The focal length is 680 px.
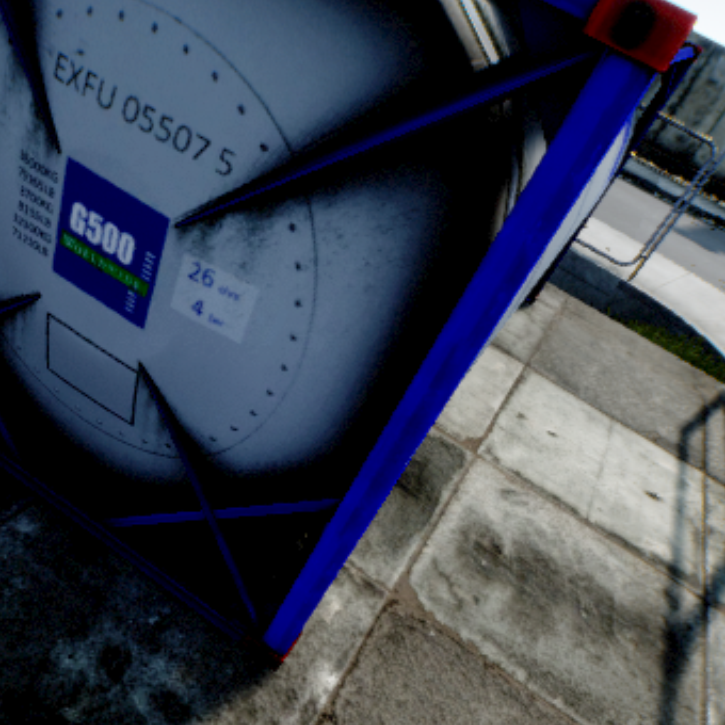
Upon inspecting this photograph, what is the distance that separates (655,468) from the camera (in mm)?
6799

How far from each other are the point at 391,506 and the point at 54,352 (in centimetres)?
250

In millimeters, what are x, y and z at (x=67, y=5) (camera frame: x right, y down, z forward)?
(-1065, -1258, 2543)

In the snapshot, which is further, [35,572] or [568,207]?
[35,572]

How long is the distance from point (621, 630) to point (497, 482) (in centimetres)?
139

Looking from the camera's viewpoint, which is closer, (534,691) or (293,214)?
(293,214)

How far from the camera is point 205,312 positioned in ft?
8.76

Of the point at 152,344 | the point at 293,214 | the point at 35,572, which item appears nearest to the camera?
the point at 293,214

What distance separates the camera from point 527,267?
214cm

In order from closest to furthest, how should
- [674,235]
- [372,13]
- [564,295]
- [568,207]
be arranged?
1. [568,207]
2. [372,13]
3. [564,295]
4. [674,235]

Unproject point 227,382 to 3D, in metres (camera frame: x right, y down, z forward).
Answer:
(-0.56, 0.09, 2.79)

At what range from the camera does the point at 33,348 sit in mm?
3187

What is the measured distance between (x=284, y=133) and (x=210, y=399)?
1096 millimetres

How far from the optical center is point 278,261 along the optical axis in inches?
99.7

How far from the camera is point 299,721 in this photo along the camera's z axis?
308 cm

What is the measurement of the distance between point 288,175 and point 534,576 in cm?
348

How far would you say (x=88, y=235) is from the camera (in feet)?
9.03

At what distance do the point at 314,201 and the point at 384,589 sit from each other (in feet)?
8.22

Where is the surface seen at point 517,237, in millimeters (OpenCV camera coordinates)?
(446, -352, 2129)

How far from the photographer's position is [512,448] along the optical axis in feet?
19.6

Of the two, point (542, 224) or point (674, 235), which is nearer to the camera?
point (542, 224)

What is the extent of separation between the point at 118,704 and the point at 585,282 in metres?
10.6

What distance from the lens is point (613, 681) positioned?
4.20m
